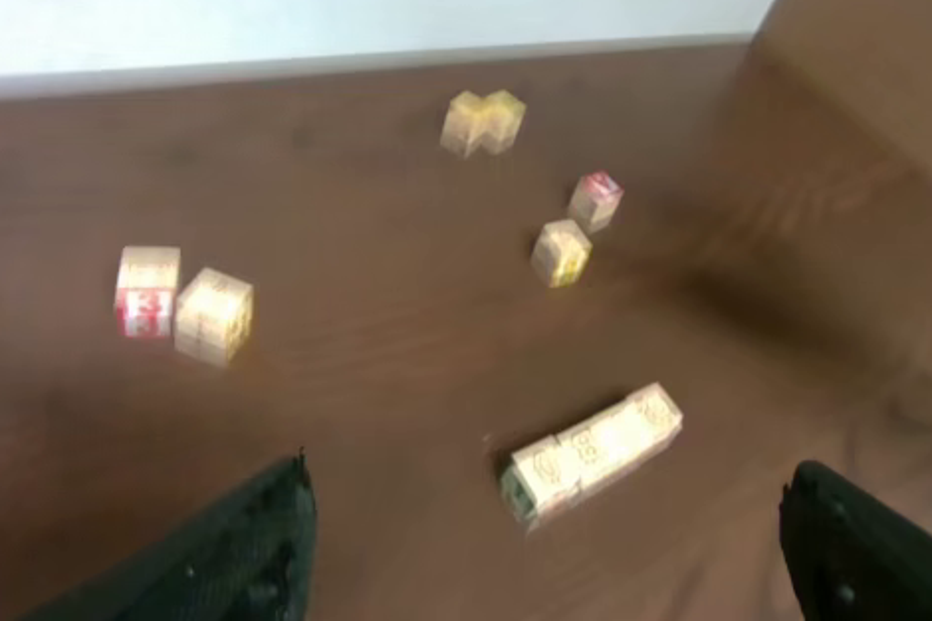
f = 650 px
* **the red-faced cube located at [151, 262] depth value:** 14.5 inches
* **left or right the block located at [217, 300]:** left
* **the red-faced cube located at [151, 262] sideways distance from gripper:** 9.1 inches left
